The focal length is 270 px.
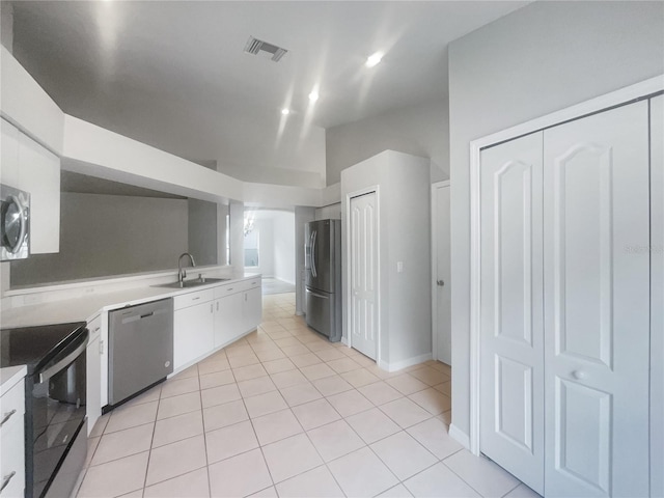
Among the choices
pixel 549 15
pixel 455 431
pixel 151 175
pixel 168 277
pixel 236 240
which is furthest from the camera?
pixel 236 240

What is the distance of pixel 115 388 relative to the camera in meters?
2.23

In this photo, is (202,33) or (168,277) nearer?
(202,33)

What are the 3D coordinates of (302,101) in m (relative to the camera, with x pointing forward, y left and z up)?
(3.33, 0.36, 1.81)

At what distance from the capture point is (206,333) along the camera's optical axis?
10.5 ft

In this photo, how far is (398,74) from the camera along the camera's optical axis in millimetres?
2686

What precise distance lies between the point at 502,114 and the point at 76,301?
3.62 m

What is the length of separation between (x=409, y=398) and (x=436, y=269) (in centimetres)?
146

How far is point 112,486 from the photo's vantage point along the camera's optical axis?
1555 millimetres

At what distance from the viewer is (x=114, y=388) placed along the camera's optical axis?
2225mm

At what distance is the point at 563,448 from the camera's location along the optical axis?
1.44 metres

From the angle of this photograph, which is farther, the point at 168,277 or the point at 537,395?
the point at 168,277

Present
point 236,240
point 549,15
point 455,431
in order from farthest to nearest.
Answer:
1. point 236,240
2. point 455,431
3. point 549,15

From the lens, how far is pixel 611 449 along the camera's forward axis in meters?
1.27

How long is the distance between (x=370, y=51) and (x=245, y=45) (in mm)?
1048

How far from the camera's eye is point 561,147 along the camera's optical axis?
144 centimetres

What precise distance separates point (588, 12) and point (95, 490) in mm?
3639

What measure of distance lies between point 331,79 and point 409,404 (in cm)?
321

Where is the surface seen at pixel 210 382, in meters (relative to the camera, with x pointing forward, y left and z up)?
(2.78, 1.24, -1.36)

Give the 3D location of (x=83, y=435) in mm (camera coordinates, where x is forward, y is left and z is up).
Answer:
(1641, 1495, -1121)

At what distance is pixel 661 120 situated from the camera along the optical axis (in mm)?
1146

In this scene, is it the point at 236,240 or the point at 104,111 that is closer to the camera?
the point at 104,111

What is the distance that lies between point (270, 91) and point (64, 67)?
1.91 metres
